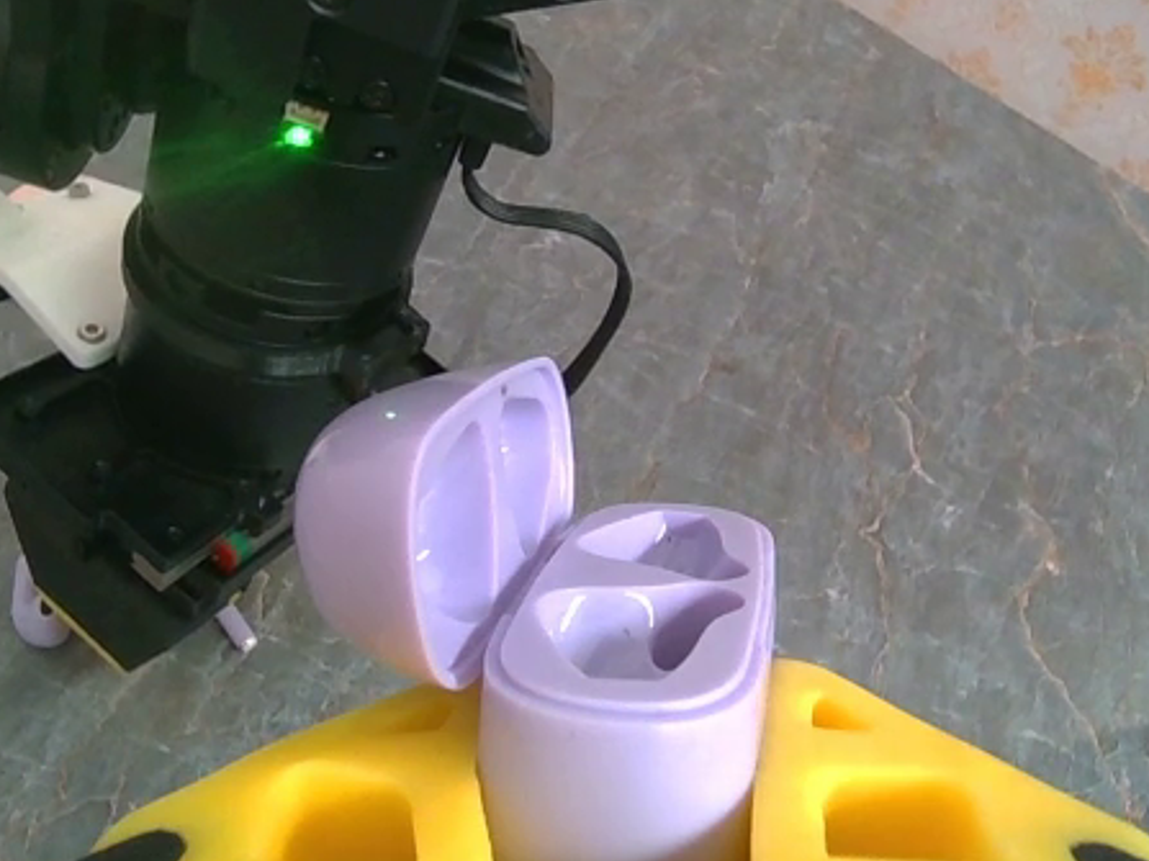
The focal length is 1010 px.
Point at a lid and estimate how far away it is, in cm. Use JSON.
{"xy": [430, 543], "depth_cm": 7.3}
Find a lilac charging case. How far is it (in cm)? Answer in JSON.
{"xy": [628, 720], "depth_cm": 6.2}
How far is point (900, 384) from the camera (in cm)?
46.2
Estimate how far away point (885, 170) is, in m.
0.577
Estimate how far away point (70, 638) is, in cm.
29.4
